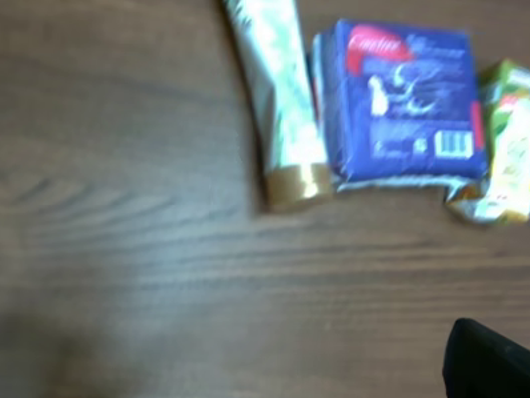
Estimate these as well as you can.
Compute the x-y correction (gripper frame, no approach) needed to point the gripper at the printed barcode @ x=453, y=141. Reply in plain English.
The alignment correction needed for the printed barcode @ x=453, y=141 in gripper coordinates is 186 mm right and 40 mm down.
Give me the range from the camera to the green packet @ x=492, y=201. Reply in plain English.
The camera is 350 mm from the green packet @ x=492, y=201.
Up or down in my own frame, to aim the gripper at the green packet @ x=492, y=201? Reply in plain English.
For pointing at the green packet @ x=492, y=201, the required vertical shift in the tool frame is down.
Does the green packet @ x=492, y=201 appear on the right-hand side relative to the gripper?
Yes
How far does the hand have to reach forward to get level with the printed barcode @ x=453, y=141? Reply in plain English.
242 mm from the fingertips.
